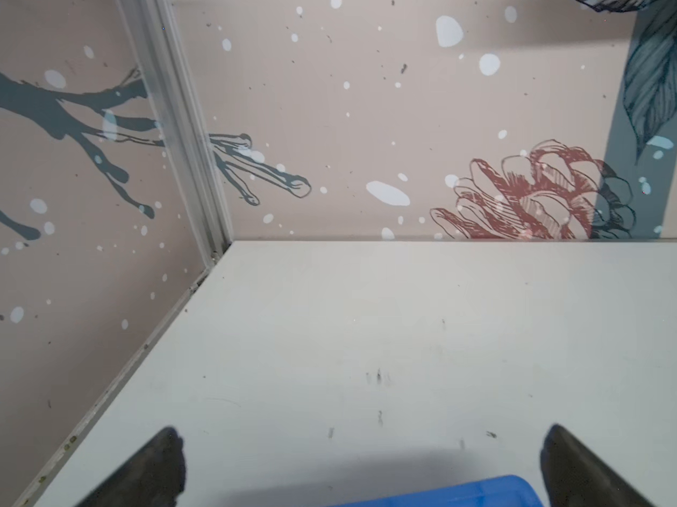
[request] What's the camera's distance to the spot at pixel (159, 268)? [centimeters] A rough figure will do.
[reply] About 49 cm.
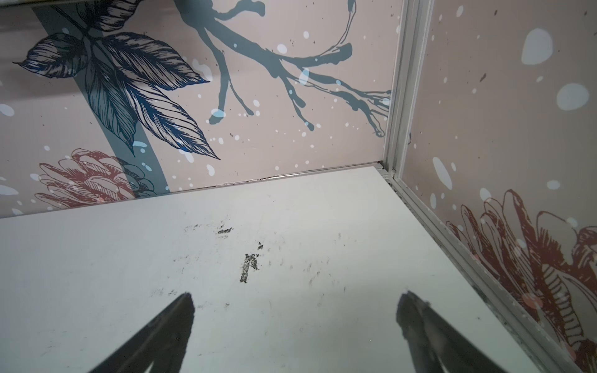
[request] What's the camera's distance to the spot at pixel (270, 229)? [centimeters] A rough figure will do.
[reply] About 37 cm.
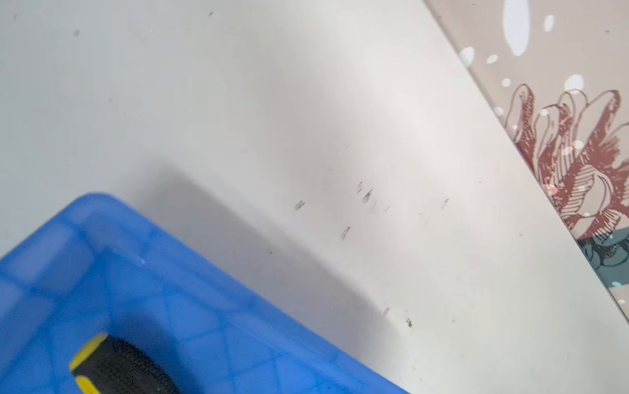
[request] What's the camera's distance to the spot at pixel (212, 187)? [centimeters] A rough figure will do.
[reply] About 21 cm.
